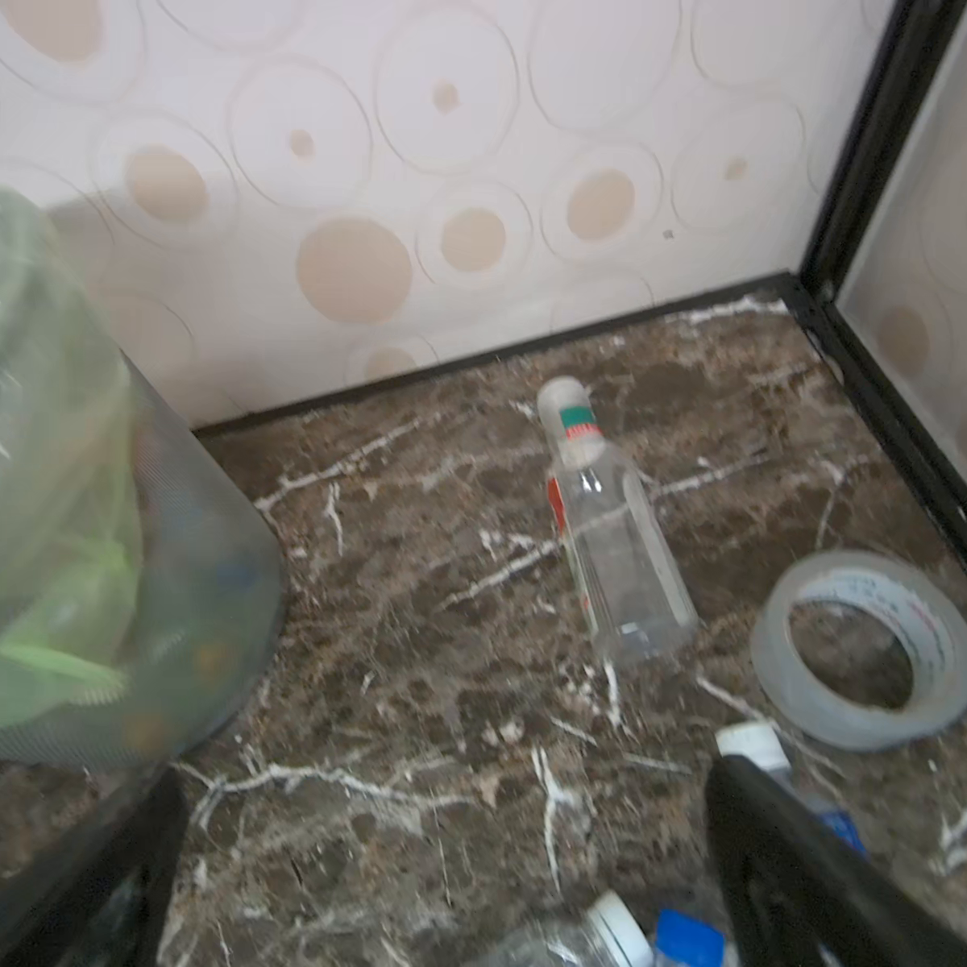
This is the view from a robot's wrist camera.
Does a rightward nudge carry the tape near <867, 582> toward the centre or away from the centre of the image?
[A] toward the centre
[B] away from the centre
[B] away from the centre
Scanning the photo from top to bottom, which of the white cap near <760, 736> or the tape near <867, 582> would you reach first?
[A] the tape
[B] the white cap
[A] the tape
